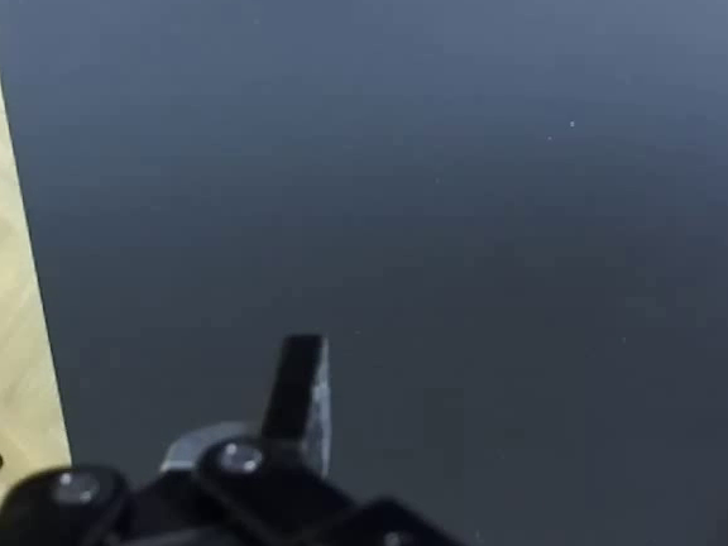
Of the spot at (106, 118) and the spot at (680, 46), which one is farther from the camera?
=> The spot at (106, 118)
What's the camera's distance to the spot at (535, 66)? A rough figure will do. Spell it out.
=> Fifty-two centimetres
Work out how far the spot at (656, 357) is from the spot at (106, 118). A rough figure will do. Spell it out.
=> Thirty-seven centimetres
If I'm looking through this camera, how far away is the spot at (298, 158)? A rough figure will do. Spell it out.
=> Fifty-seven centimetres
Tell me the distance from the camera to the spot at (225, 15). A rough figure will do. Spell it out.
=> Fifty-five centimetres
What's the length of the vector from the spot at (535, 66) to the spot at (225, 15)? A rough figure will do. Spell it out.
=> Eighteen centimetres
